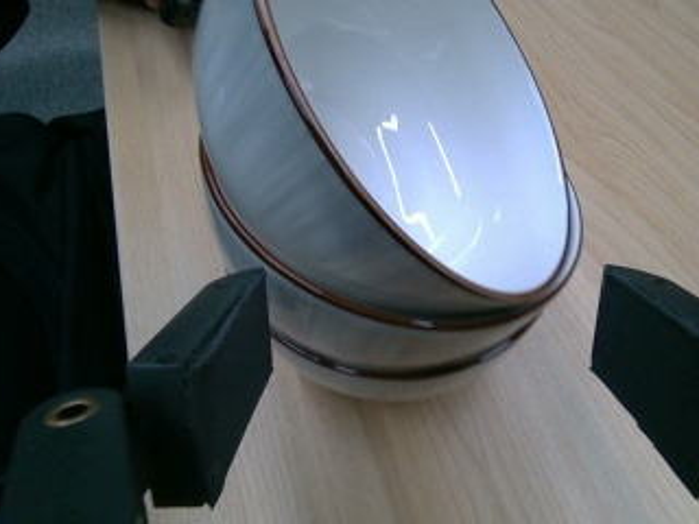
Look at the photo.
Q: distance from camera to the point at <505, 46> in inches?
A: About 6.5 in
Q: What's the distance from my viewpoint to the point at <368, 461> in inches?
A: About 7.1 in
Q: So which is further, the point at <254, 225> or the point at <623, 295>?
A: The point at <254, 225>
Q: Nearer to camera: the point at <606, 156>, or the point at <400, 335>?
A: The point at <400, 335>
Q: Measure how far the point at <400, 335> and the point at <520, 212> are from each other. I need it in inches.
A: About 2.5 in
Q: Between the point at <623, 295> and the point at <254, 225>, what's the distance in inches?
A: About 3.3 in
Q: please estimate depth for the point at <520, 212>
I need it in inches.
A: About 6.0 in
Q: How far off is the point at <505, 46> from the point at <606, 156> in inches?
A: About 5.6 in
